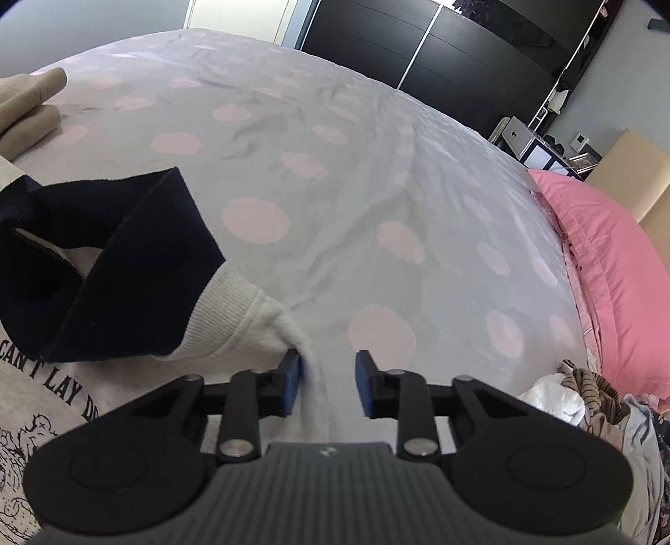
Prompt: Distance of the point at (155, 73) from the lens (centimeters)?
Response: 49.0 centimeters

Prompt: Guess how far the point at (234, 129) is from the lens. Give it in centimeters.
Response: 41.6 centimeters

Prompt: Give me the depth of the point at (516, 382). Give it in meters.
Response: 0.305 meters

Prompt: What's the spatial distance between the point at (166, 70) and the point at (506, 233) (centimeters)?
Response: 80.4 centimeters

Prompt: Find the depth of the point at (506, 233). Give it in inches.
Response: 21.4 inches

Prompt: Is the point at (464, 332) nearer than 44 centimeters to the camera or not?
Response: yes

